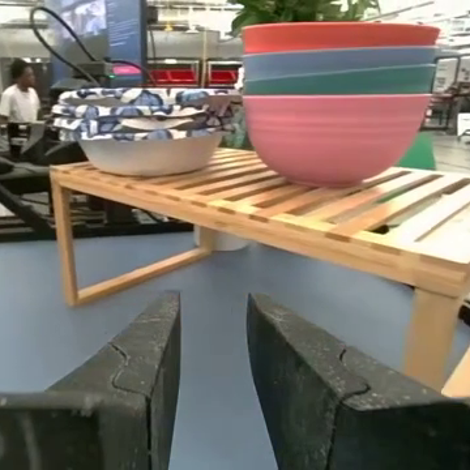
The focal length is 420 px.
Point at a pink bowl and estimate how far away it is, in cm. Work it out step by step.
Pixel: (328, 139)
Endpoints: (251, 141), (412, 140)
Size in the image = sqrt((412 - 251)^2 + (141 - 140)^2) = 161 px
Physical size: about 12.1 cm
Distance = focal length * physical size / size in the image = 420 * 12.1 / 161 = 31.6 cm
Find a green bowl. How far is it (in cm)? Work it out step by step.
Pixel: (388, 80)
Endpoints: (244, 83), (432, 79)
Size in the image = sqrt((432 - 244)^2 + (83 - 79)^2) = 188 px
Physical size: about 13.5 cm
Distance = focal length * physical size / size in the image = 420 * 13.5 / 188 = 30.2 cm
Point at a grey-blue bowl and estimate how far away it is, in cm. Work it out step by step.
Pixel: (276, 64)
Endpoints: (245, 67), (435, 53)
Size in the image = sqrt((435 - 245)^2 + (67 - 53)^2) = 191 px
Physical size: about 13.3 cm
Distance = focal length * physical size / size in the image = 420 * 13.3 / 191 = 29.2 cm
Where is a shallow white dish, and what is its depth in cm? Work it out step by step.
Pixel: (176, 156)
Endpoints: (89, 160), (212, 152)
Size in the image = sqrt((212 - 89)^2 + (160 - 152)^2) = 123 px
Physical size: about 12.3 cm
Distance = focal length * physical size / size in the image = 420 * 12.3 / 123 = 42.0 cm
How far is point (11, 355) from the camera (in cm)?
44.9
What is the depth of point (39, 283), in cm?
62.5
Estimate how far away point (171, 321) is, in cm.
8.5
